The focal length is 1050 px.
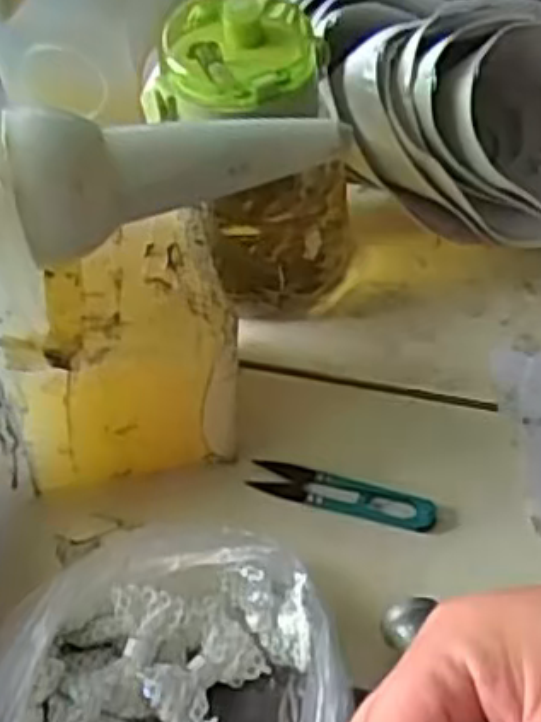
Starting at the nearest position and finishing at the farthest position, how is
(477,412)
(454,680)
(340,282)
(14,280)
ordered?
(454,680)
(14,280)
(477,412)
(340,282)

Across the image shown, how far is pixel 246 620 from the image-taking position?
1.591 feet

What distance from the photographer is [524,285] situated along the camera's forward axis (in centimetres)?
65.3

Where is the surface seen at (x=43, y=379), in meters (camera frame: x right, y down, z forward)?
(-0.106, 0.009, 0.490)

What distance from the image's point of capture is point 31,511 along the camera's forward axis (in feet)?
1.81

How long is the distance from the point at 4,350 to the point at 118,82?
1.015ft

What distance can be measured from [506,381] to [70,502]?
0.833 feet

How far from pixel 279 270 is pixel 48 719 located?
29.6cm

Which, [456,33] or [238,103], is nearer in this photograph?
[238,103]

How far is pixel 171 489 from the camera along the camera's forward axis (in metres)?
0.56

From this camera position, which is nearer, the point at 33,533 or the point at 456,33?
the point at 33,533

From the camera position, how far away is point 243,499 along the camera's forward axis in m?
0.56

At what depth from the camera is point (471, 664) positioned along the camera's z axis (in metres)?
0.26

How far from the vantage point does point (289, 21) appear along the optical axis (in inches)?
23.09

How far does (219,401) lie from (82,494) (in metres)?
0.09

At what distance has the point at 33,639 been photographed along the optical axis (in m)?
0.45

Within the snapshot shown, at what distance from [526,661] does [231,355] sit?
273mm

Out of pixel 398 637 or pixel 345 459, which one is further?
pixel 345 459

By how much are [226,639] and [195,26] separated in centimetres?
33.3

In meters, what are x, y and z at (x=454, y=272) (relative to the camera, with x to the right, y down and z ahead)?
(0.116, -0.056, 0.662)

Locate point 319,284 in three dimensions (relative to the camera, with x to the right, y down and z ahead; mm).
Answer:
(31, -48, 655)

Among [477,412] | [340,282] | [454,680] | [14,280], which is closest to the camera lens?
[454,680]

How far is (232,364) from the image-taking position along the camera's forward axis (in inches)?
20.19
